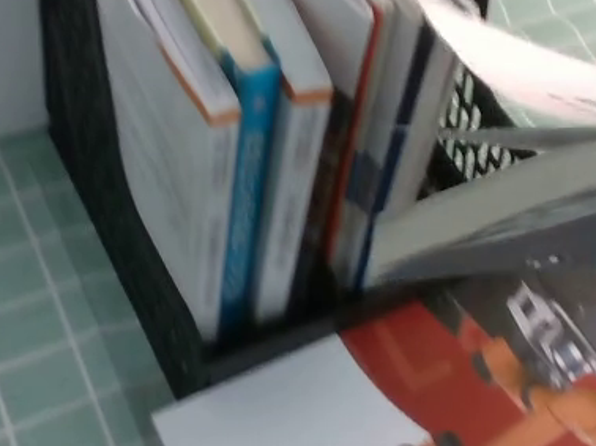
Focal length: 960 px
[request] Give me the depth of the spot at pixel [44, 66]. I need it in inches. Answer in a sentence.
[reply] From the viewpoint of this photo, the spot at pixel [44, 66] is 25.5 inches away.
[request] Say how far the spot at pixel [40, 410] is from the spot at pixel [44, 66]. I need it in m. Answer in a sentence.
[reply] The 3D distance between the spot at pixel [40, 410] and the spot at pixel [44, 66] comes to 0.223 metres.
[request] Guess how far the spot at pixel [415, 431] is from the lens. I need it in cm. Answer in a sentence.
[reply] Looking through the camera, the spot at pixel [415, 431] is about 52.3 centimetres away.
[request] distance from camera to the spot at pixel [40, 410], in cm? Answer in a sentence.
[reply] The z-distance from the camera to the spot at pixel [40, 410] is 58.5 centimetres.
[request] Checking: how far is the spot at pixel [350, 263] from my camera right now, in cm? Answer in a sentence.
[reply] Seen from the camera, the spot at pixel [350, 263] lies at a depth of 52.9 centimetres.
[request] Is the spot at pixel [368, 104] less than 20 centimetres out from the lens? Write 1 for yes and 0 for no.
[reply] 0
